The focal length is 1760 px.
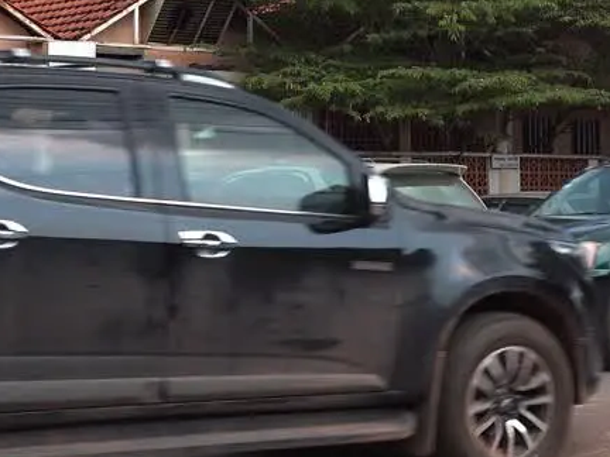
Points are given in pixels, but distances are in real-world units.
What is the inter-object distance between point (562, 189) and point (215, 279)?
8100 mm

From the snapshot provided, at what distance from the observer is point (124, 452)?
23.3 ft

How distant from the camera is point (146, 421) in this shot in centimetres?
723

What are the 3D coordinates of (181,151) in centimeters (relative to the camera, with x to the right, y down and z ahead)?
(-52, -33, 750)

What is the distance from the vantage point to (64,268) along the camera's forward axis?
7002 mm

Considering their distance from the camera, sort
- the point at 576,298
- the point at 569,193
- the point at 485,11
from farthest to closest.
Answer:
the point at 485,11 > the point at 569,193 > the point at 576,298

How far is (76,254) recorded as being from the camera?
7.02 m

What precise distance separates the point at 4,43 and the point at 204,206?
22761 mm

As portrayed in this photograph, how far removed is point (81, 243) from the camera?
277 inches

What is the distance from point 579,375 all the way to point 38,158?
2.97 meters

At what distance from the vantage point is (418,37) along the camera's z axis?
29.0m

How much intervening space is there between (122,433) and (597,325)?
269cm

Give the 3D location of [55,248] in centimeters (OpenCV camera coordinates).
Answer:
(-97, 8, 698)

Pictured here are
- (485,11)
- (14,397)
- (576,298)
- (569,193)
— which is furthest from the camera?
(485,11)

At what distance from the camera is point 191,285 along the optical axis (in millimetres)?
7291

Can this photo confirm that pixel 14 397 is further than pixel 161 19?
No

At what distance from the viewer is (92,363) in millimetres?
7050

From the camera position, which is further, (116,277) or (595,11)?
(595,11)

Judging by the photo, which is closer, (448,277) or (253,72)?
(448,277)

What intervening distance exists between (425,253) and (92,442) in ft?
5.95

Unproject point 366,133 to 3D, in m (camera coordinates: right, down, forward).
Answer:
(1.10, -1.70, 31.39)

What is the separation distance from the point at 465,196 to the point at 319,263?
331 inches

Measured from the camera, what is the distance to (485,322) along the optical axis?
27.0ft
